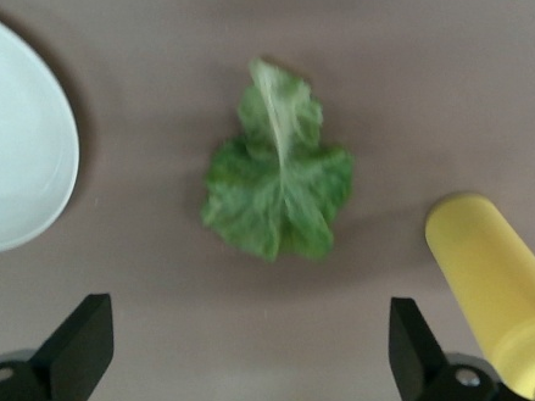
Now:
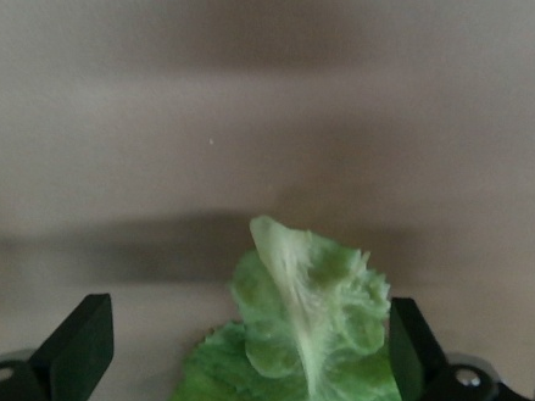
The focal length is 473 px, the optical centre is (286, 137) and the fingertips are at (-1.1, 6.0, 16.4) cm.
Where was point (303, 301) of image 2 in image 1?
[275, 106]
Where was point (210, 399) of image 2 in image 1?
[226, 175]
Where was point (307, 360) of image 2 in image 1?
[278, 143]
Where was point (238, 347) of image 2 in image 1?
[242, 149]
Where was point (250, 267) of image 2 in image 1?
[248, 96]
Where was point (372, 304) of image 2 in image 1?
[313, 116]
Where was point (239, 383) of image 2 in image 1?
[242, 168]
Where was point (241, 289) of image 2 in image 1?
[243, 109]
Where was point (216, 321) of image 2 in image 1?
[229, 134]
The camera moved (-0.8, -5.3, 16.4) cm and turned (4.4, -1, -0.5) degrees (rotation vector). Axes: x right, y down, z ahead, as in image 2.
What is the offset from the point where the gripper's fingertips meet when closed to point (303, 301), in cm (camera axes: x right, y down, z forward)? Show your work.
In image 1: (275, 106)
Lens distortion: small
With the camera's turn undone = (275, 106) rotated by (-4.4, 1, 0.5) degrees = (283, 142)
Disparity in y = 142 - 301 = -159 px
Pixels from centre = 142 - 137 = 5 px
Depth = (focal length * move down - pixels from centre * move ahead) / disparity = (473 * (-5.3) - 5 * 16.4) / (-159) = (-2506.9 - 82) / (-159) = -2588.9 / (-159) = 16.3 cm
Right of the camera = (x - centre x) * depth / focal length = (303 - 286) * 16.3 / 473 = 0.6 cm
Down from the camera = (y - centre y) * depth / focal length = (301 - 137) * 16.3 / 473 = 5.7 cm
Offset = (right, down, depth) - fingertips = (0.6, 5.7, 16.3) - (-1.1, 6.0, 16.4) = (1.7, -0.3, -0.1) cm
Would the fingertips close on that exact spot? yes
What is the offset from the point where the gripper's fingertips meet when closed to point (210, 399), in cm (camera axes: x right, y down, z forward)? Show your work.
In image 1: (226, 175)
Lens distortion: small
With the camera's turn undone = (226, 175) rotated by (-4.4, 1, 0.5) degrees = (233, 211)
Disparity in y = 211 - 399 = -188 px
Pixels from centre = 211 - 137 = 74 px
Depth = (focal length * move down - pixels from centre * move ahead) / disparity = (473 * (-5.3) - 74 * 16.4) / (-188) = (-2506.9 - 1213.6) / (-188) = -3720.5 / (-188) = 19.8 cm
Right of the camera = (x - centre x) * depth / focal length = (210 - 286) * 19.8 / 473 = -3.2 cm
Down from the camera = (y - centre y) * depth / focal length = (399 - 137) * 19.8 / 473 = 11.0 cm
Offset = (right, down, depth) - fingertips = (-3.2, 11.0, 19.8) - (-1.1, 6.0, 16.4) = (-2.1, 5.0, 3.4) cm
Would the fingertips close on that exact spot? no
